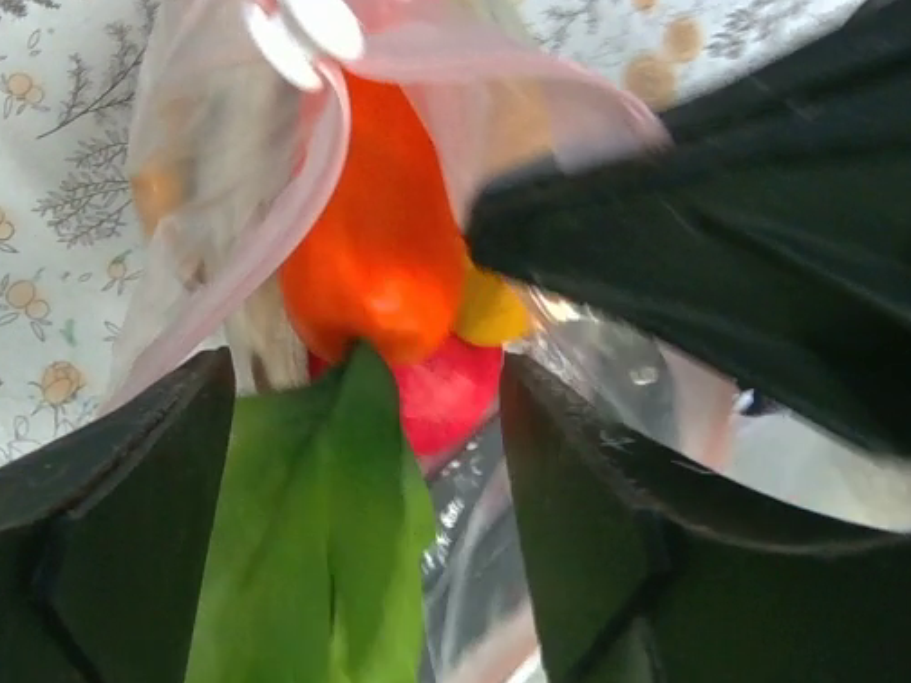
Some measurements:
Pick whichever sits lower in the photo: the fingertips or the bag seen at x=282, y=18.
The fingertips are lower in the photo.
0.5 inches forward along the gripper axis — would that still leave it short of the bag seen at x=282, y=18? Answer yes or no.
yes
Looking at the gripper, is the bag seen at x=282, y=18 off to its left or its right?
Going by the photo, left.
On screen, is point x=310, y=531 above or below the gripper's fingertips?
Point x=310, y=531 appears below the gripper's fingertips in the image.
